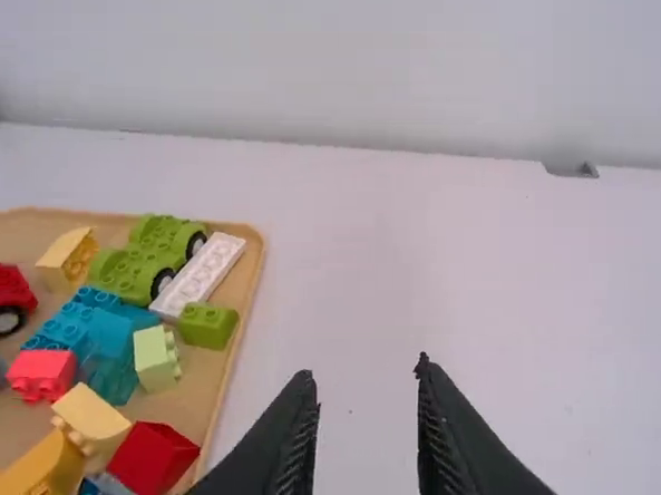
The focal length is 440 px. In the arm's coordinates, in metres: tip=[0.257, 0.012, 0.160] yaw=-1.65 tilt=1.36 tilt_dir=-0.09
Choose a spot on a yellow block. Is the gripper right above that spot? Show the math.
Yellow block: at (62, 267)
Spot straight below the gripper: below the picture
Error right in the picture ≈ -0.233 m
Error up in the picture ≈ 0.197 m
Picture right, in the arm's axes = (cos(yaw), sin(yaw)) = (cos(-1.65), sin(-1.65)) = (-0.079, -0.997)
Picture up, in the arm's axes = (-sin(yaw), cos(yaw)) = (0.997, -0.079)
Move = error right × picture right + error up × picture up = -0.233 × (-0.079, -0.997) + 0.197 × (0.997, -0.079) = (0.215, 0.217) m
Goal = tip + move = (0.257, 0.012) + (0.215, 0.217) = (0.472, 0.229) m
Distance to move = √(0.215² + 0.217²) = 0.305 m
Lined up (within 0.02 m)? 0.305 ≥ 0.02, so no
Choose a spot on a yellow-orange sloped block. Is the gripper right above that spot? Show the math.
Yellow-orange sloped block: at (90, 423)
Spot straight below the gripper: below the picture
Error right in the picture ≈ -0.152 m
Error up in the picture ≈ 0.073 m
Picture right, in the arm's axes = (cos(yaw), sin(yaw)) = (cos(-1.65), sin(-1.65)) = (-0.079, -0.997)
Picture up, in the arm's axes = (-sin(yaw), cos(yaw)) = (0.997, -0.079)
Move = error right × picture right + error up × picture up = -0.152 × (-0.079, -0.997) + 0.073 × (0.997, -0.079) = (0.085, 0.146) m
Goal = tip + move = (0.257, 0.012) + (0.085, 0.146) = (0.342, 0.158) m
Distance to move = √(0.085² + 0.146²) = 0.169 m
Lined up (within 0.02 m)? 0.169 ≥ 0.02, so no
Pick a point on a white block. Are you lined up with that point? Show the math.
White block: at (204, 272)
Spot straight below the gripper: below the picture
Error right in the picture ≈ -0.128 m
Error up in the picture ≈ 0.211 m
Picture right, in the arm's axes = (cos(yaw), sin(yaw)) = (cos(-1.65), sin(-1.65)) = (-0.079, -0.997)
Picture up, in the arm's axes = (-sin(yaw), cos(yaw)) = (0.997, -0.079)
Move = error right × picture right + error up × picture up = -0.128 × (-0.079, -0.997) + 0.211 × (0.997, -0.079) = (0.220, 0.111) m
Goal = tip + move = (0.257, 0.012) + (0.220, 0.111) = (0.477, 0.123) m
Distance to move = √(0.220² + 0.111²) = 0.246 m
Lined up (within 0.02 m)? 0.246 ≥ 0.02, so no
